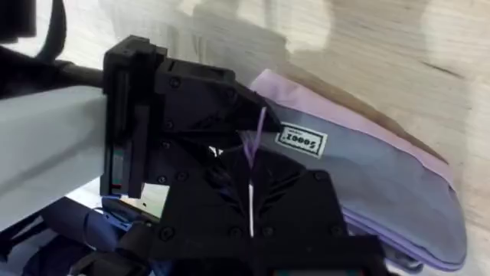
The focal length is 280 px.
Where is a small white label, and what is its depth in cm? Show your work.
Location: (298, 138)
Edge pixels: (281, 132), (324, 146)
Size in pixels = sqrt((324 - 281)^2 + (146 - 132)^2) = 45 px
Real size ≈ 3.6 cm
Distance = focal length * real size / size in pixels = 280 * 3.6 / 45 = 22.4 cm
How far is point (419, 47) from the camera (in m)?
0.23
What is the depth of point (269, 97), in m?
0.23
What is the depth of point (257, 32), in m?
0.26
